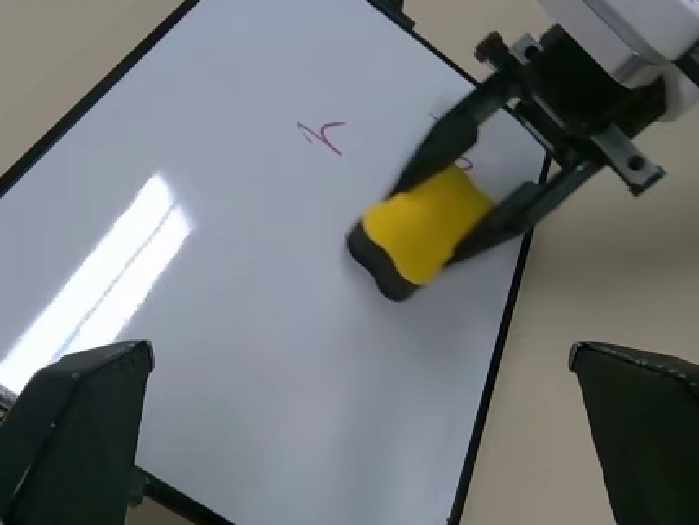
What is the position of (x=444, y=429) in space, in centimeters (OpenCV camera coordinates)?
(3.4, 6.2, 23.4)

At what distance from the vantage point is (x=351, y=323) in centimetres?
23.6

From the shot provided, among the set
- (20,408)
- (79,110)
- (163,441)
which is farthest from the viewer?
(79,110)

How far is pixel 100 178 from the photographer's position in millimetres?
209

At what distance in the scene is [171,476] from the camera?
17.7 centimetres

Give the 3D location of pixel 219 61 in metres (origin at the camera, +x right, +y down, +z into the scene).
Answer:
(-0.053, -0.081, 0.261)

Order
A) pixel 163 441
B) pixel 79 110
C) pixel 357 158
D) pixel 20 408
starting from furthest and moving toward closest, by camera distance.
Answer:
pixel 357 158
pixel 79 110
pixel 163 441
pixel 20 408

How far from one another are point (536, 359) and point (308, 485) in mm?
117

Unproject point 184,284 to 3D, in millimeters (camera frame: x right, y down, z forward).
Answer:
(-54, 7, 208)

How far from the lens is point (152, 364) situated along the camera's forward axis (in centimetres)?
10.7

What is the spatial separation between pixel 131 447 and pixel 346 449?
12.8 cm

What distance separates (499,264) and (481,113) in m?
0.066

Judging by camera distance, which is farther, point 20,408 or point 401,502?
point 401,502

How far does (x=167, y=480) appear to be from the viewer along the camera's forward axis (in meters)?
0.175

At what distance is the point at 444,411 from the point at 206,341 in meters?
0.094

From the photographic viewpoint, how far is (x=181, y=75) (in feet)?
0.812

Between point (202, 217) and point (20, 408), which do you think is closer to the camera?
point (20, 408)

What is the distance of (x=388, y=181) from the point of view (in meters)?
0.278

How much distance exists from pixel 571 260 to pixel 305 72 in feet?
0.484

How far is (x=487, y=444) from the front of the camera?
0.794 ft

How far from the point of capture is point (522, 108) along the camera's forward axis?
10.57 inches

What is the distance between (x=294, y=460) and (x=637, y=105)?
18.0 cm
